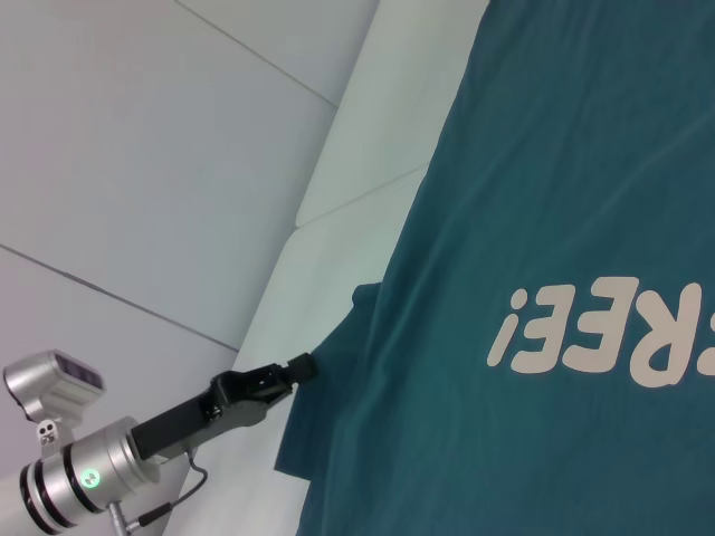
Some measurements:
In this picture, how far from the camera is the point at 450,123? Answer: 61.0 centimetres
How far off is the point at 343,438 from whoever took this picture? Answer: 49.4 centimetres
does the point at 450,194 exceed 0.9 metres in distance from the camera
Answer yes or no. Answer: No
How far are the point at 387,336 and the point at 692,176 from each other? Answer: 25.2 centimetres
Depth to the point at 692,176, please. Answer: 34.5 centimetres
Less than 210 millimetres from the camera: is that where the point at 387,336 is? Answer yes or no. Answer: No
